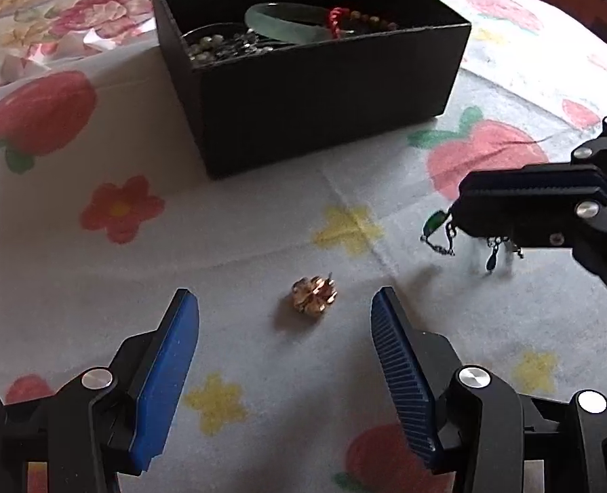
point 5,381 vs point 578,6 nearer	point 5,381
point 366,196 distance from lens	6.8 inches
camera depth of point 233,102	5.6 inches
nearer item, point 568,7 vs point 5,70	point 5,70
point 159,85 depth from viewpoint	8.1 inches
point 5,381 → point 5,70 length	32.1 inches
